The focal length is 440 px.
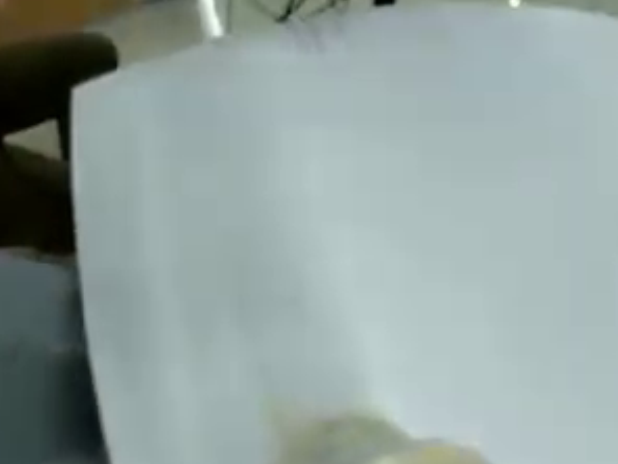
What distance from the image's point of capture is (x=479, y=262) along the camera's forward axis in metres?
0.314

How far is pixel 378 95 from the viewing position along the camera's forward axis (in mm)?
384

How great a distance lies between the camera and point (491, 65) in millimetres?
409

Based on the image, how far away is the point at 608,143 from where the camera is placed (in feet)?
1.228

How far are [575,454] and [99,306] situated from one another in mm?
372

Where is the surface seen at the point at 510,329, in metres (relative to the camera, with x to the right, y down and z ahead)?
(0.146, 0.063, 0.291)

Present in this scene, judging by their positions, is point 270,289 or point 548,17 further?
point 548,17

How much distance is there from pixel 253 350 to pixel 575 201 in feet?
0.979

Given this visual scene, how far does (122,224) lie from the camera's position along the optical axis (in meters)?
0.330

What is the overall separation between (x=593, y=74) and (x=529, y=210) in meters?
0.250

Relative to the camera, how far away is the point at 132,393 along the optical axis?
0.272 meters

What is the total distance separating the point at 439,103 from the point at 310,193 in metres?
0.154

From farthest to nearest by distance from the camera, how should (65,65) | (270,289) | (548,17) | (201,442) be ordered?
(65,65), (548,17), (270,289), (201,442)

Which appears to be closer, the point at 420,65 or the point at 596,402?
the point at 596,402

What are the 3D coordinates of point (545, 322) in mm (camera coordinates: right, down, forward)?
(178, 58, 293)

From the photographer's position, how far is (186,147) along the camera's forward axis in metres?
0.361

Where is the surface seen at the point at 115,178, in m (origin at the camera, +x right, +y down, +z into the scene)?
(-0.160, -0.051, 0.350)

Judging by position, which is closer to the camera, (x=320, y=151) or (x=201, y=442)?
(x=201, y=442)

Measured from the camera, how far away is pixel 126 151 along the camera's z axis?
362mm

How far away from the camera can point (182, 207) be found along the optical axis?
33.5 centimetres

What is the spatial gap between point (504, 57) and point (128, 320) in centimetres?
43.9

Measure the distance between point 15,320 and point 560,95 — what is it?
1.738 feet

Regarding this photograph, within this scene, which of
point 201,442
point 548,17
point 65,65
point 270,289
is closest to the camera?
point 201,442
